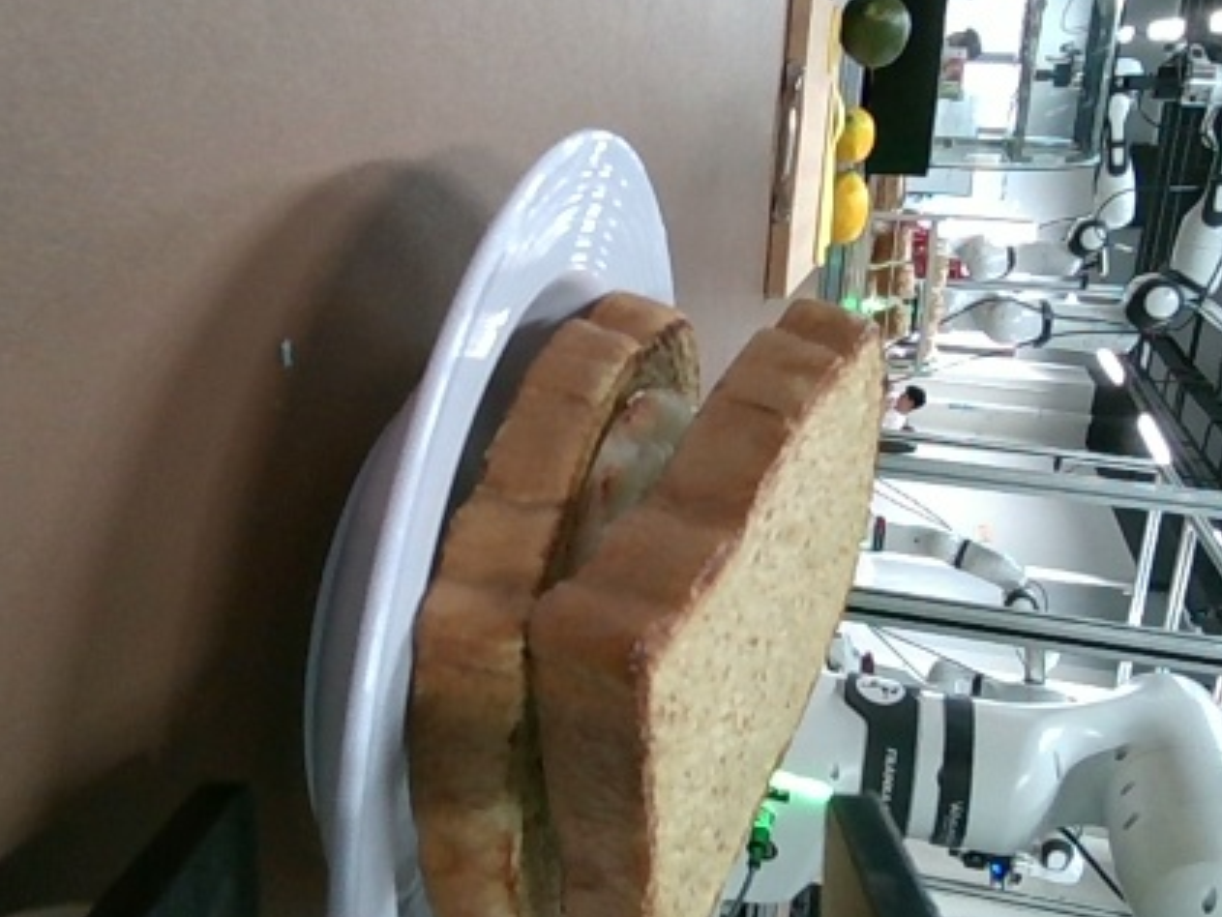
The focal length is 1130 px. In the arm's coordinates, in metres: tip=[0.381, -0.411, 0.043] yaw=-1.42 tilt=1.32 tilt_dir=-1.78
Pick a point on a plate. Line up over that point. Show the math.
Plate: pixel (579, 236)
Going straight down, the gripper lands at: (325, 822)
Gap right in the picture ~ 0.099 m
Gap up in the picture ~ 0.067 m
Picture right, in the arm's axes = (cos(yaw), sin(yaw)) = (cos(-1.42), sin(-1.42)) = (0.150, -0.989)
Picture up, in the arm's axes = (-sin(yaw), cos(yaw)) = (0.989, 0.150)
Move = gap right * picture right + gap up * picture up = 0.099 * (0.150, -0.989) + 0.067 * (0.989, 0.150) = (0.081, -0.088) m
New position = tip + move = (0.381, -0.411) + (0.081, -0.088) = (0.462, -0.499) m
Distance to move = sqrt(0.081**2 + (-0.088)**2) = 0.120 m
Lined up to begin with (within 0.02 m)? 0.120 >= 0.02, so no
